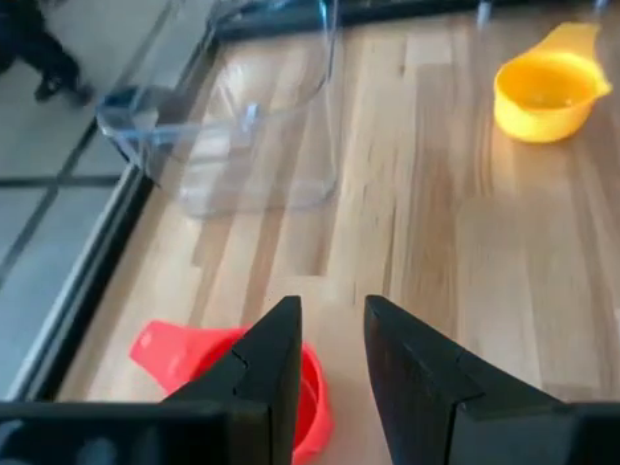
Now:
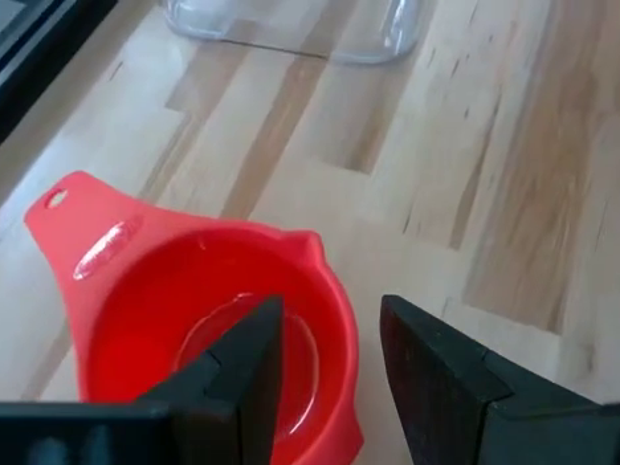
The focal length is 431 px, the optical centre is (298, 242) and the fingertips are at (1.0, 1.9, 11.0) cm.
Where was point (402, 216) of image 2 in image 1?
[349, 298]
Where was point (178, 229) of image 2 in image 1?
[216, 339]
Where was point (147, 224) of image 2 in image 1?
[199, 340]
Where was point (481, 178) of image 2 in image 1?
[393, 260]
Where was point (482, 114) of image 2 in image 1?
[386, 219]
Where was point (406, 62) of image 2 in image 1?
[333, 197]
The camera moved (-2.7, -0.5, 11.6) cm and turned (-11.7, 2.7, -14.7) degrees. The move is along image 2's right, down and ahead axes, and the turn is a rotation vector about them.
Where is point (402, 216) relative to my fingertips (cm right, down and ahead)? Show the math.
In image 1: (349, 298)
Lens distortion: small
Without the rotation = (349, 298) rotated by (11.7, -2.7, 14.7) degrees = (324, 219)
Disparity in x = 324 - 402 = -78 px
Pixels from centre = 324 - 298 = 26 px
Depth = (focal length · move right - pixels from centre · move ahead) / disparity = (431 · (-2.7) - 26 · 11.6) / (-78) = (-1163.7 - 301.6) / (-78) = -1465.3 / (-78) = 18.8 cm
Right of the camera = (x - centre x) · depth / focal length = (402 - 298) · 18.8 / 431 = 4.5 cm
Down from the camera = (y - centre y) · depth / focal length = (216 - 242) · 18.8 / 431 = -1.1 cm
Offset = (right, down, depth) - fingertips = (4.5, -1.1, 18.8) - (1.0, 1.9, 11.0) = (3.5, -3.0, 7.8) cm
If I closed now, would that point be between the fingertips? no
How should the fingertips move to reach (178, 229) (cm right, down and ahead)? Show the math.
In image 1: (216, 339)
Lens distortion: small
Without the rotation = (216, 339) rotated by (11.7, -2.7, 14.7) degrees = (186, 225)
Disparity in x = 186 - 178 = 8 px, too small to triangulate
Depth by eye ≈ 13.7 cm
Right of the camera = (x - centre x) · depth / focal length = (178 - 298) · 13.7 / 431 = -3.8 cm
Down from the camera = (y - centre y) · depth / focal length = (229 - 242) · 13.7 / 431 = -0.4 cm
Offset = (right, down, depth) - fingertips = (-3.8, -0.4, 13.7) - (1.0, 1.9, 11.0) = (-4.8, -2.3, 2.7) cm
If I closed now, would that point be between the fingertips? no
